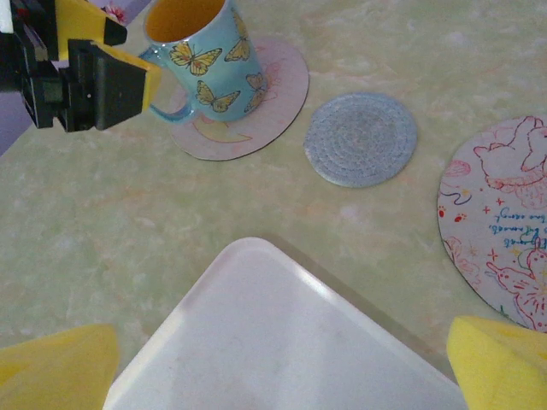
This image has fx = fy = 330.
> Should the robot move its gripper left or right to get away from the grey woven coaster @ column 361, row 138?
left
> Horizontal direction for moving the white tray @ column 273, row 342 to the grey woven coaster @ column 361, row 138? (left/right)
right
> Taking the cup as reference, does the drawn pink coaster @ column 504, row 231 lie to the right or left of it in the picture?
right
